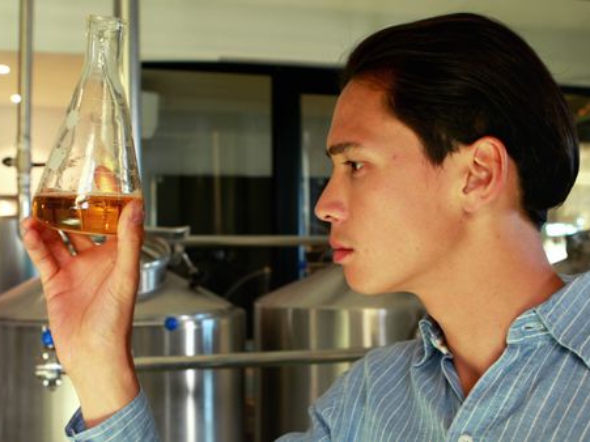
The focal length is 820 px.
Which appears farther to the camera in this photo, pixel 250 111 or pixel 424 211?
pixel 250 111

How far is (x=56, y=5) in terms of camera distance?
3.46 meters

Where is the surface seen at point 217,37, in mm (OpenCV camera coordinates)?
(-352, -837, 3746)

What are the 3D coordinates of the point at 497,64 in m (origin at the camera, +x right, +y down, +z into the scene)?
(0.20, -0.15, 0.82)

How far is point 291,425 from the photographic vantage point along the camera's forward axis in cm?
218

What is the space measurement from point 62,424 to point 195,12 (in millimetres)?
2427

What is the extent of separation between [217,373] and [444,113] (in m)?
1.16

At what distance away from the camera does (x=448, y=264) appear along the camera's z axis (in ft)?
2.73

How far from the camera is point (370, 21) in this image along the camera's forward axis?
3.88m

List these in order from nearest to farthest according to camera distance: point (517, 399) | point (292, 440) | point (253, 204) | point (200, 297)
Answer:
1. point (517, 399)
2. point (292, 440)
3. point (200, 297)
4. point (253, 204)

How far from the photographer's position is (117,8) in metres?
1.96

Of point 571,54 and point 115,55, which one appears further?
point 571,54

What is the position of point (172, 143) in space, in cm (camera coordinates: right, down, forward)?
(-63, -40, 418)

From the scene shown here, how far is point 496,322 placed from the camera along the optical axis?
832 mm

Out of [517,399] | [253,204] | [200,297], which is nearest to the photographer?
[517,399]

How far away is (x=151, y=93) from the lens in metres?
4.06

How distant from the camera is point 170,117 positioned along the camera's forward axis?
4183 millimetres

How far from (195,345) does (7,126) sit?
299cm

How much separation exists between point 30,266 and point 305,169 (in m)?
1.41

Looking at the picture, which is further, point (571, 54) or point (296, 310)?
point (571, 54)

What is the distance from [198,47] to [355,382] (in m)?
2.97

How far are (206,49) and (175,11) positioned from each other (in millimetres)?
214

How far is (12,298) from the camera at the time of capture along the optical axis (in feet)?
6.07
